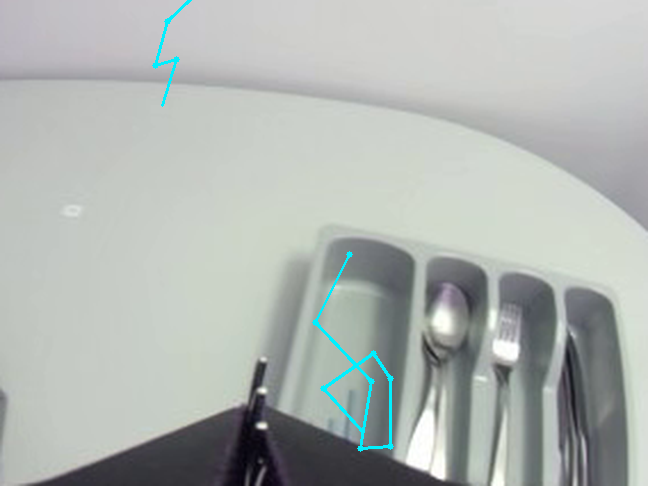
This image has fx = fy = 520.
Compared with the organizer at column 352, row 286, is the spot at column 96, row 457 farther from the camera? Nope
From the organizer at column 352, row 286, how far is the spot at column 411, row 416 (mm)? 156 millimetres
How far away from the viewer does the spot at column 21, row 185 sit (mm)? 526 millimetres
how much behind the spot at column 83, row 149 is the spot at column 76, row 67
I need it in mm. 112 millimetres
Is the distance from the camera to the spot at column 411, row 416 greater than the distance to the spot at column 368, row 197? Nope
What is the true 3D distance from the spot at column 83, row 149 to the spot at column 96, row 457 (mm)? 383 millimetres
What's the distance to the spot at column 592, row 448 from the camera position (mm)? 375 millimetres
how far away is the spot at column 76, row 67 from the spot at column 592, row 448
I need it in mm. 803 millimetres
